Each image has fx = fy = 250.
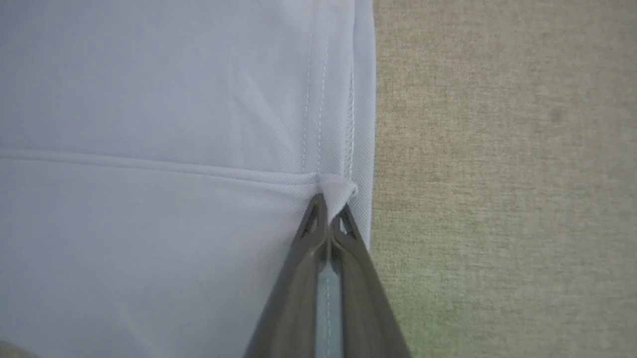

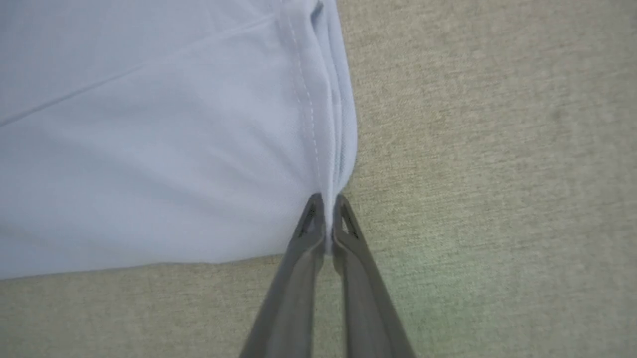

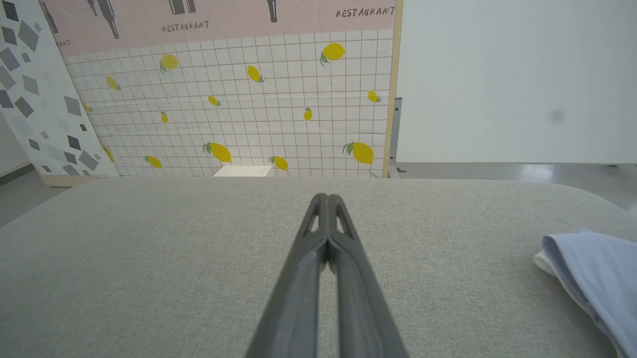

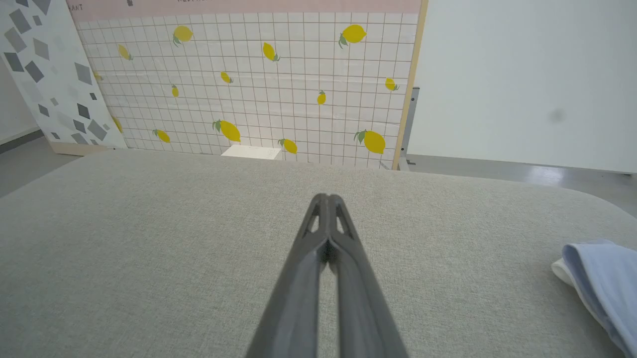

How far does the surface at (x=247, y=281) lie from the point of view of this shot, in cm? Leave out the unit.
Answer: 24.4
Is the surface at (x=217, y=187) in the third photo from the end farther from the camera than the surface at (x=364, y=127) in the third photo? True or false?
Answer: false
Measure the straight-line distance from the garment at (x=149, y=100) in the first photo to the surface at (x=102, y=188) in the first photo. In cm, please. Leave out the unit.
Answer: 4.6
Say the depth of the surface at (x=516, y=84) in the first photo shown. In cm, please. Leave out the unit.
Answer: 10.0
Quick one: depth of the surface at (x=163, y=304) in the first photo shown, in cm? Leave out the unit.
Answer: 10.4
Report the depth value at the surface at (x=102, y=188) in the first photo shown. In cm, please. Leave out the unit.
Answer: 11.1
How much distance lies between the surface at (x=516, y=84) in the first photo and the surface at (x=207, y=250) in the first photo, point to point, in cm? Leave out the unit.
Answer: 14.7
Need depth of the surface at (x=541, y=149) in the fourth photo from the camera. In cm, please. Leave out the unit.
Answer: 98.4
